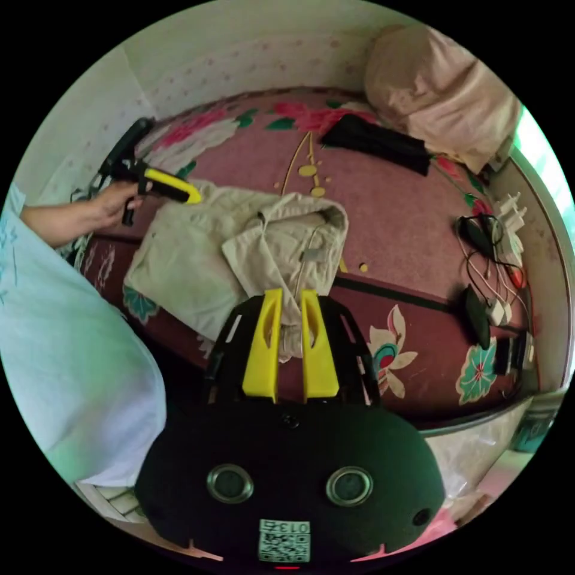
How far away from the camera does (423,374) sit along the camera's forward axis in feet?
0.660

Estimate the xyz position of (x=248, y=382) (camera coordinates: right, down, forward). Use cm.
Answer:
(-1.7, 3.6, 6.1)

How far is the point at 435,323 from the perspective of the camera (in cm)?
21.6

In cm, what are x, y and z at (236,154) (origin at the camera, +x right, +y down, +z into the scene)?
(-15.6, -40.6, 38.5)

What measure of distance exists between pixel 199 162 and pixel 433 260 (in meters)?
0.682

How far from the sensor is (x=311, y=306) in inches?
3.96

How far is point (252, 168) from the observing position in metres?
0.351

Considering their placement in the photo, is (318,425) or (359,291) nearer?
(318,425)

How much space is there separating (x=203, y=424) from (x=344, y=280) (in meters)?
0.247

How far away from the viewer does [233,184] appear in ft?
1.105

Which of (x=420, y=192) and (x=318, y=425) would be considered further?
(x=420, y=192)

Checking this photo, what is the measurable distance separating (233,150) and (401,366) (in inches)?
26.64

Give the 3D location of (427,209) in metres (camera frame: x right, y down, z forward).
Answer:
(0.310, -0.185, 0.272)

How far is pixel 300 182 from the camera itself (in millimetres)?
318

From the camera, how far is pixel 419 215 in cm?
27.0

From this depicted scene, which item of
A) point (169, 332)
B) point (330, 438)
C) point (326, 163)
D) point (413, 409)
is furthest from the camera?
point (326, 163)

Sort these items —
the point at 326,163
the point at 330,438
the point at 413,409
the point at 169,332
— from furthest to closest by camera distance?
the point at 326,163, the point at 169,332, the point at 413,409, the point at 330,438

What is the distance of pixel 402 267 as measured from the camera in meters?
0.245

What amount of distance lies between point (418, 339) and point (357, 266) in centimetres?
15.6

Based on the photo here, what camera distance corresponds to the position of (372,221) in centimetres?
27.3

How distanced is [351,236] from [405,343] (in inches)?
7.72

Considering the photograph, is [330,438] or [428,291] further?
[428,291]

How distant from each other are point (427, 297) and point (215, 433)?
32.1 cm
